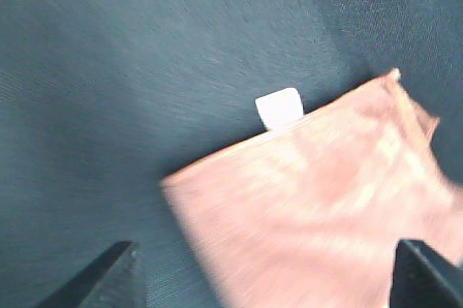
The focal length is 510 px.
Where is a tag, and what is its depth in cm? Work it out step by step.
Pixel: (280, 108)
Endpoints: (274, 92), (286, 124)
Size in pixels = √((286 − 274)² + (124 − 92)²) = 34 px
Real size ≈ 2.4 cm
Distance from the camera = focal length × real size / size in pixels = 510 × 2.4 / 34 = 36.0 cm
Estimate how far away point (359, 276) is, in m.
0.344
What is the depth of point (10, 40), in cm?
30.3
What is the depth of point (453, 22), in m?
0.422
